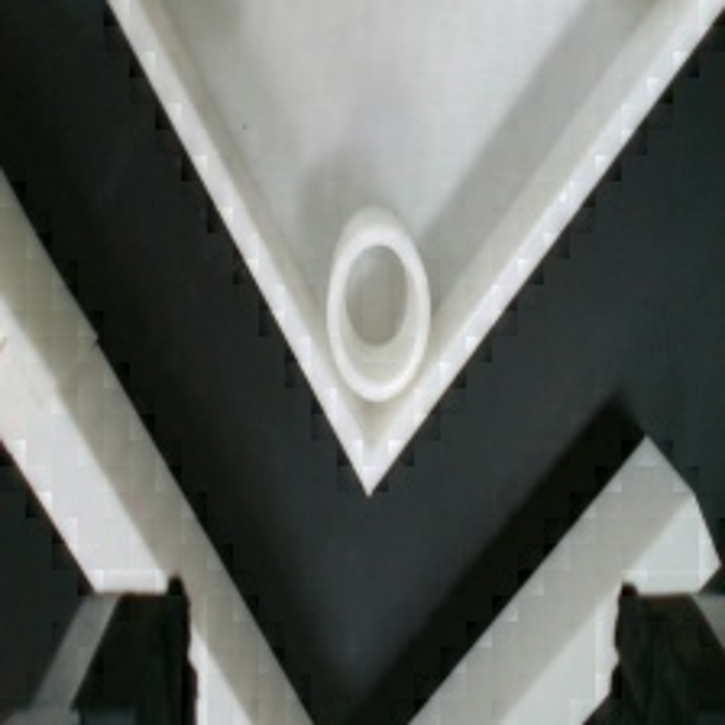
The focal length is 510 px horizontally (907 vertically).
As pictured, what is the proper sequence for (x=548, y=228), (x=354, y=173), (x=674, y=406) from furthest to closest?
(x=674, y=406) → (x=354, y=173) → (x=548, y=228)

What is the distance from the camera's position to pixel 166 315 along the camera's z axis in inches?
7.37

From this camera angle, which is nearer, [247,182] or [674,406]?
[247,182]

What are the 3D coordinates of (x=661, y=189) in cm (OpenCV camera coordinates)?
(10.8, -3.4, 18.8)

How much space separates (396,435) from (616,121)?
0.085 metres

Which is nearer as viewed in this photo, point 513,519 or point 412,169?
point 412,169

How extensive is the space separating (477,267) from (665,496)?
8.0cm

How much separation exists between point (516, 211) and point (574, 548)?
0.254 feet

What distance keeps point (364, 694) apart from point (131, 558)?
100mm

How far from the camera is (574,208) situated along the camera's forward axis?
15.6 cm

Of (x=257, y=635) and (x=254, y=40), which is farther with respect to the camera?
(x=257, y=635)

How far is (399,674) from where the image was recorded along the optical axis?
0.216 m

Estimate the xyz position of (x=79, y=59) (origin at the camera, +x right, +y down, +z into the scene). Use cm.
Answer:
(-9.6, -5.6, 17.1)

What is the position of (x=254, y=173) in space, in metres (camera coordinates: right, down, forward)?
(-0.040, -0.036, 0.178)

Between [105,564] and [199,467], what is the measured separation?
38mm

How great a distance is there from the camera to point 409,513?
20.4 cm

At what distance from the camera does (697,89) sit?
182 mm

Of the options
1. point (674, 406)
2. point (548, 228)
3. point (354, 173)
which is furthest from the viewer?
point (674, 406)

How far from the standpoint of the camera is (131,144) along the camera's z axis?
17.7 cm

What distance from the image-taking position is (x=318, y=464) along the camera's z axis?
0.199 meters

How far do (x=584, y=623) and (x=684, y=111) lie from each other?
10.9 cm

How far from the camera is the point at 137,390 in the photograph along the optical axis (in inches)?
7.53

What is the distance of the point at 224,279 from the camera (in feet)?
0.609
